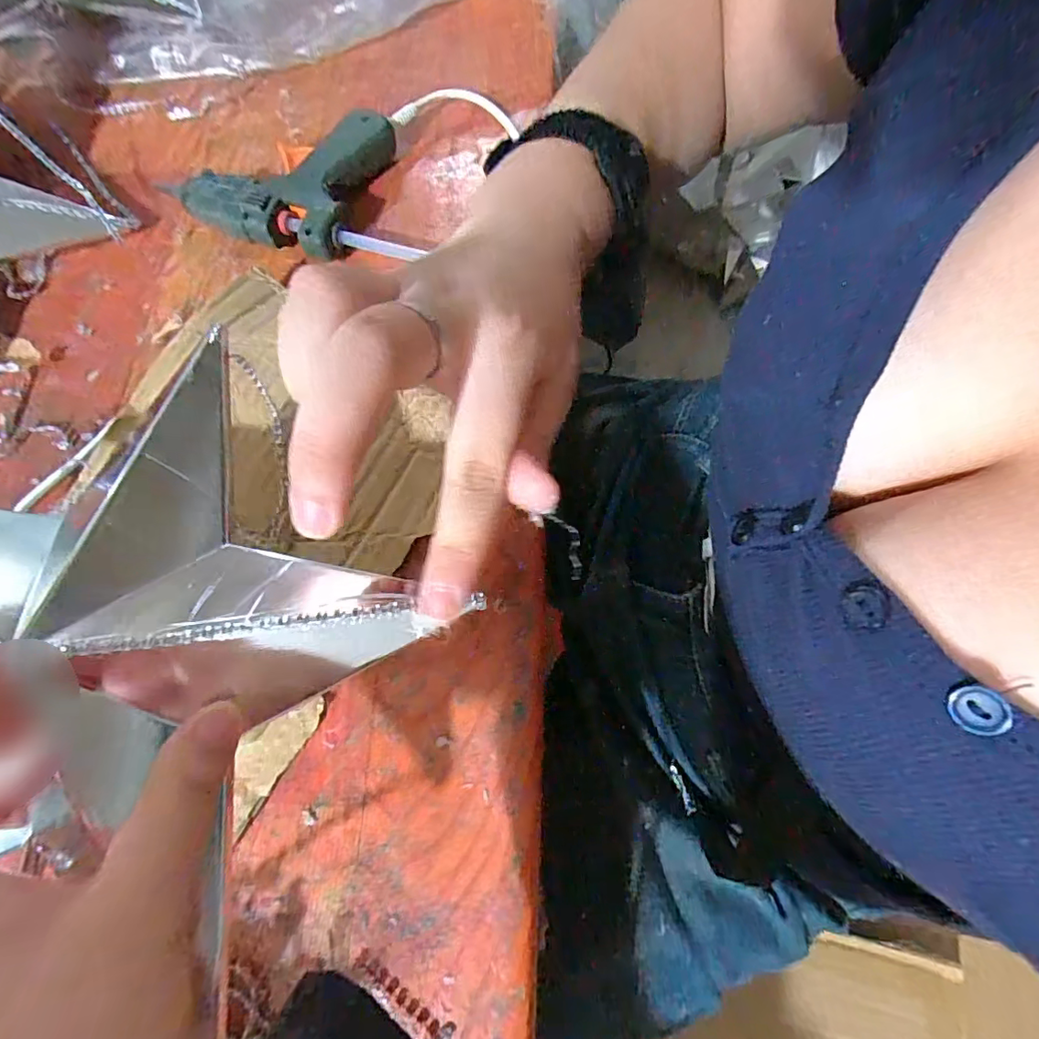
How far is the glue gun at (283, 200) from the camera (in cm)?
33.0
